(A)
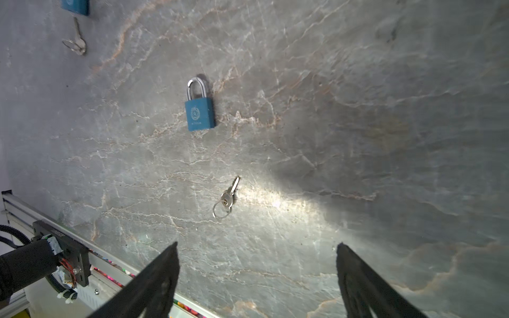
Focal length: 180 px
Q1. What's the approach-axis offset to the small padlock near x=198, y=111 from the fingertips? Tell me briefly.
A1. Roughly 88 mm.

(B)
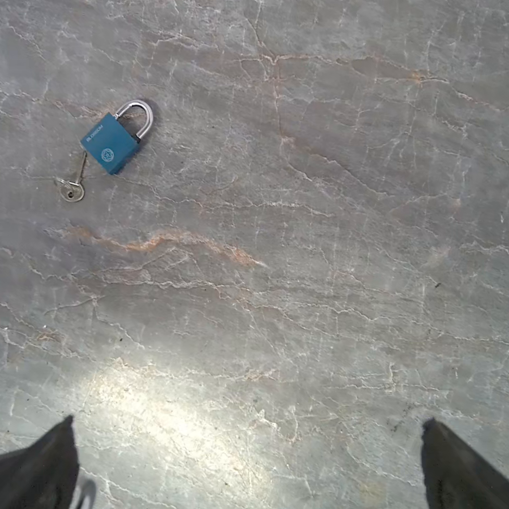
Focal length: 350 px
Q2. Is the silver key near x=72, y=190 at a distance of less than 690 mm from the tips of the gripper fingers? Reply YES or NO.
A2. YES

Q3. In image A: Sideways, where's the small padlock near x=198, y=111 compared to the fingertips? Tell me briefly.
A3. About 47 mm to the left.

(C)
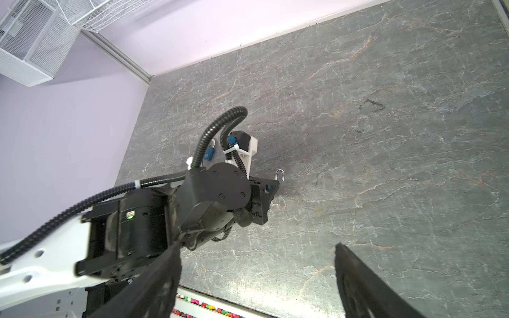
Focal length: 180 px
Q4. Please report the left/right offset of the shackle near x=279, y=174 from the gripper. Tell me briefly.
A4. Approximately 58 mm to the right.

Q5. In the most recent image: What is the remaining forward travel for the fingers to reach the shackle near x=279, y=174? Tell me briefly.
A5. 301 mm from the fingertips.

